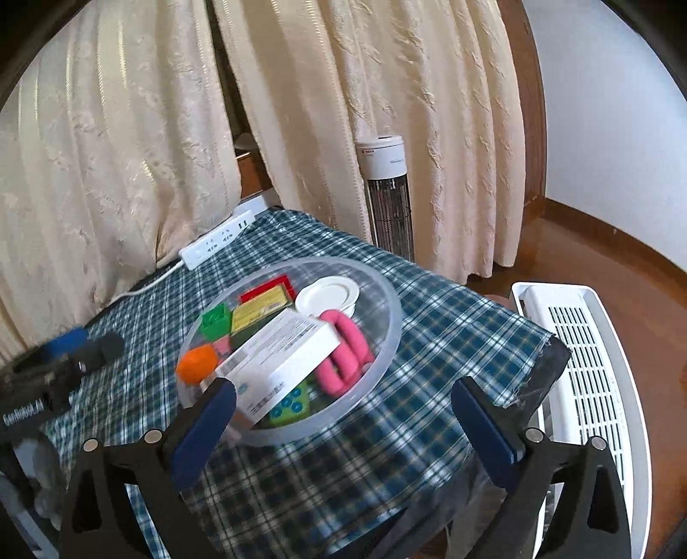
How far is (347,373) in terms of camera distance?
0.195 m

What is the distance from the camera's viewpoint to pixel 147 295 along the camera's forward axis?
1.476ft

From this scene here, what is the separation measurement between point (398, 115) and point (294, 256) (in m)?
0.630

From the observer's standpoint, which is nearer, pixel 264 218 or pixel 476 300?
pixel 476 300

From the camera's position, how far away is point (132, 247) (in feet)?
1.368

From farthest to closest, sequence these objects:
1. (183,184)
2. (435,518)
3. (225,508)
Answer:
(183,184)
(225,508)
(435,518)

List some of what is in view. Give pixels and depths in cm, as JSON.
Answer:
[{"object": "white box", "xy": [281, 351], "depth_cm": 17.5}, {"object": "plaid tablecloth", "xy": [421, 327], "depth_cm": 23.8}]

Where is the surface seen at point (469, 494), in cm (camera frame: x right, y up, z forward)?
(7.8, -12.1, 12.1)

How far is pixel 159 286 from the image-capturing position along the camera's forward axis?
464mm

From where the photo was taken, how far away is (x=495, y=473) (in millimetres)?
62

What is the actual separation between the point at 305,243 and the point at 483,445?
39.8cm

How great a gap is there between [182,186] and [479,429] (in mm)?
652

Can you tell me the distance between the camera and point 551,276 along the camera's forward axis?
125.5 centimetres

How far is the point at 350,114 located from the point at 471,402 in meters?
0.687

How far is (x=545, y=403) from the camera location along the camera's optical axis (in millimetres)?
273

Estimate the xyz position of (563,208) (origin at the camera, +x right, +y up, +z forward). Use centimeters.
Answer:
(190.8, 81.8, 161.1)

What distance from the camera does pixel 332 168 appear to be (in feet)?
1.765

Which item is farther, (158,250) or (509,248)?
(509,248)
